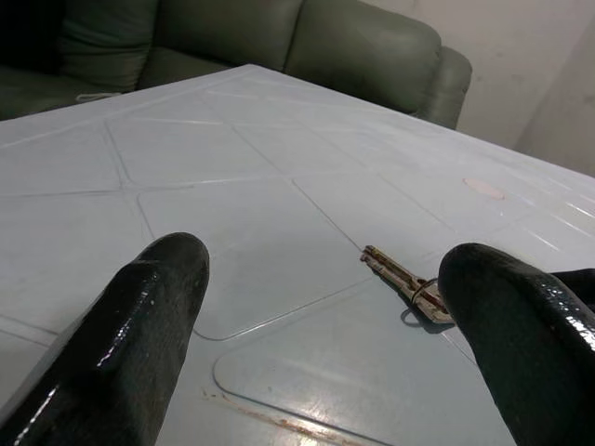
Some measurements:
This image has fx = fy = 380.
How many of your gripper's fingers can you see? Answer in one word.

Two

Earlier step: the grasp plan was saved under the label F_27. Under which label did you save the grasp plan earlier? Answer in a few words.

Under the label F_27.

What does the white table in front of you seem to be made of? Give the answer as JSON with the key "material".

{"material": "plastic"}

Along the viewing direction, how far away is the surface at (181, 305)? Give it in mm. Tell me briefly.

Maybe 82 millimetres.

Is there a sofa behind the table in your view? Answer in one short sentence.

Yes, there is a sofa behind the table.

